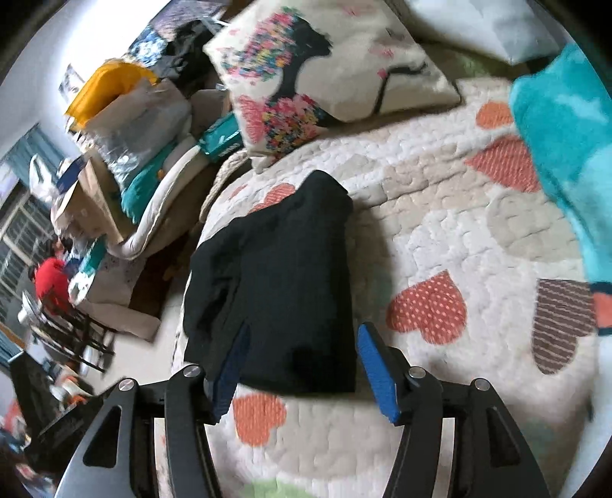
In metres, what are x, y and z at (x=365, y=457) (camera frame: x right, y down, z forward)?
(0.045, 0.137, 0.120)

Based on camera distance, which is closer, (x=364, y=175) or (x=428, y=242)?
(x=428, y=242)

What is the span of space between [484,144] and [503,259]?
0.444 ft

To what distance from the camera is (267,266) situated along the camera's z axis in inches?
7.70

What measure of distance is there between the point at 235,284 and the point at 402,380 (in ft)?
0.573

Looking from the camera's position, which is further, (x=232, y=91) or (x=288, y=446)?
(x=232, y=91)

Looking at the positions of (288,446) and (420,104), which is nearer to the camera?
(288,446)

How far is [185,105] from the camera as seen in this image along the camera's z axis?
1.951 ft

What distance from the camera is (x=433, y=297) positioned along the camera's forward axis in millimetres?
160

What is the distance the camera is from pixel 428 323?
152 mm

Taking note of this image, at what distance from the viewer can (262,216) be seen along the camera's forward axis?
0.741ft

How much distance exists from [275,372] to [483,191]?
0.233 meters

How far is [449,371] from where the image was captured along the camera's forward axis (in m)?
0.126

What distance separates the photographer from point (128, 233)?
649mm

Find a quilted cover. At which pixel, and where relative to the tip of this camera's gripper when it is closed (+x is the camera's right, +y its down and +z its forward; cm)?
[451, 214], offset (13.4, -8.1, 4.9)

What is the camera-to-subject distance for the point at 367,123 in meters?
0.300

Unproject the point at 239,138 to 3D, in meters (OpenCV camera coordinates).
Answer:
(-0.136, -0.267, 0.442)

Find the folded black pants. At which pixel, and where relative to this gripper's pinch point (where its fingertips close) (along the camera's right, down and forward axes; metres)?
[283, 283], offset (-0.015, -0.021, 0.045)

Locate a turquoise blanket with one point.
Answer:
(562, 134)

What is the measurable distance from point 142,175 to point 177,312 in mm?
704

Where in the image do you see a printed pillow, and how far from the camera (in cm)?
[328, 72], 24.7 cm
